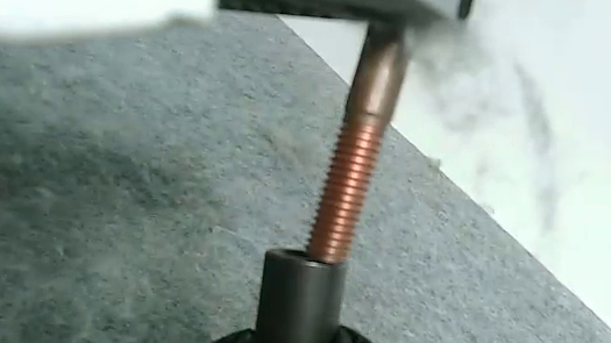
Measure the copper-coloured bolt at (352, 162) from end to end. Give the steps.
Real size ≈ 5.3 cm
Edges: (322, 261), (394, 27)
Size in pixels = √((394 - 322)² + (261 - 27)²) = 245 px
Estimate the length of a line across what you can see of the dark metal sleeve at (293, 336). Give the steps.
Real size ≈ 1.7 cm
Edges: (255, 330), (331, 342)
Size in pixels = √((331 - 255)² + (342 - 330)²) = 77 px
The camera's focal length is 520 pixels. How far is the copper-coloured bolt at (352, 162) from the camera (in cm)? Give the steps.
Depth = focal length · real size / size in pixels = 520 · 5.3 / 245 = 11.2 cm
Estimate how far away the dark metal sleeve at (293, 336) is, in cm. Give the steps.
Depth = focal length · real size / size in pixels = 520 · 1.7 / 77 = 11.5 cm
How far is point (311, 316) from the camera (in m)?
0.11
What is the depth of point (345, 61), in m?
0.54
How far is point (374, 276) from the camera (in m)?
0.32
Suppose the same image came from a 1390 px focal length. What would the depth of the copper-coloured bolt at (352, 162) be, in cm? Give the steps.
Depth = focal length · real size / size in pixels = 1390 · 5.3 / 245 = 30.1 cm
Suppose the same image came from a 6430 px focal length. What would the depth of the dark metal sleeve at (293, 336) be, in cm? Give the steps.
Depth = focal length · real size / size in pixels = 6430 · 1.7 / 77 = 142.0 cm
